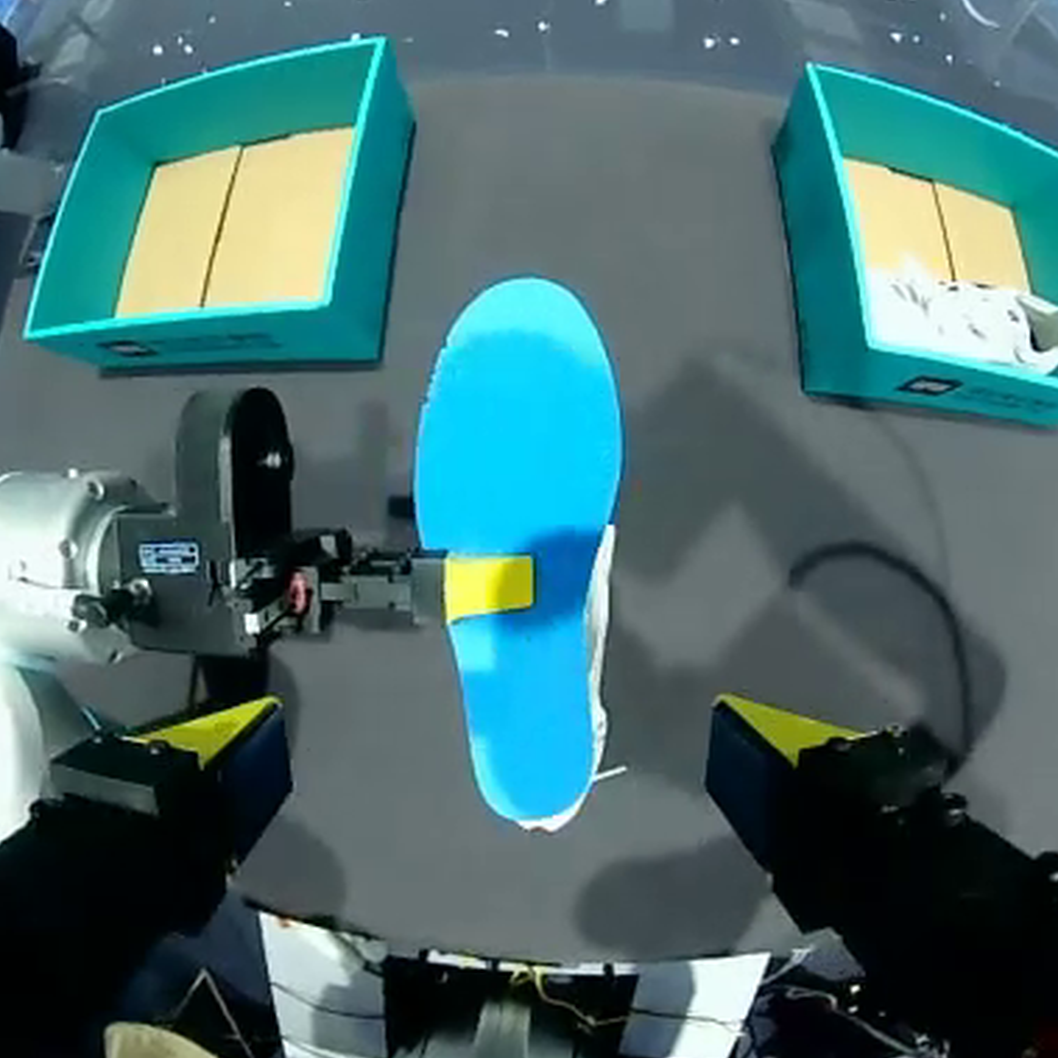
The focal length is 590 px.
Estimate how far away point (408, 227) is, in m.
0.559
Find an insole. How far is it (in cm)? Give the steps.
Position in the image: (520, 434)
Endpoints: (422, 541), (592, 556)
Size in pixels = √((592 - 422)² + (556 - 541)²) = 171 px
Actual size ≈ 7.2 cm
Depth = focal length · actual size / size in pixels = 590 · 7.2 / 171 = 24.8 cm
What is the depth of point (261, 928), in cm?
73.8
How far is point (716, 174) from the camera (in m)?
0.528
